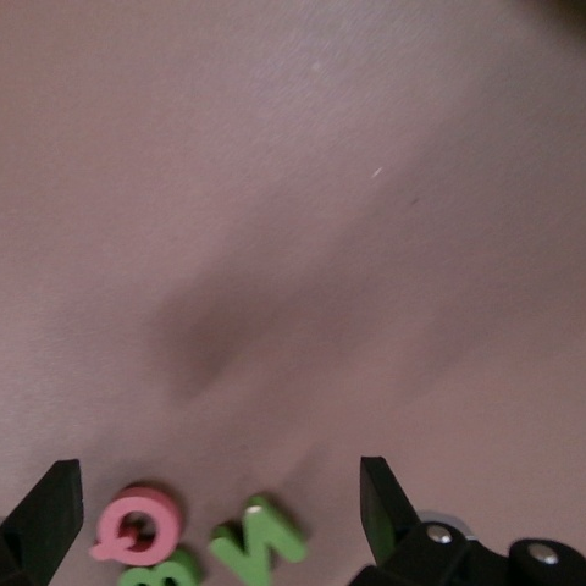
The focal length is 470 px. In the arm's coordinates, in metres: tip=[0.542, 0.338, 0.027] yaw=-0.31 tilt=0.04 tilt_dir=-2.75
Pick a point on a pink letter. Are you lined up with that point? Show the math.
Pink letter: pixel (120, 543)
Spot straight below the gripper: (227, 427)
Offset right in the image: about -0.045 m
Offset up in the image: about -0.049 m
Image right, in the arm's axes = (cos(yaw), sin(yaw)) = (cos(-0.31), sin(-0.31)) = (0.952, -0.305)
Image up, in the arm's axes = (-sin(yaw), cos(yaw)) = (0.305, 0.952)
Move = offset right * image right + offset up * image up = -0.045 * (0.952, -0.305) + (-0.049) * (0.305, 0.952) = (-0.058, -0.033) m
New position = tip + move = (0.542, 0.338) + (-0.058, -0.033) = (0.484, 0.305) m
Distance to move = sqrt((-0.058)^2 + (-0.033)^2) = 0.067 m
Lined up (within 0.02 m)? 0.067 >= 0.02, so no
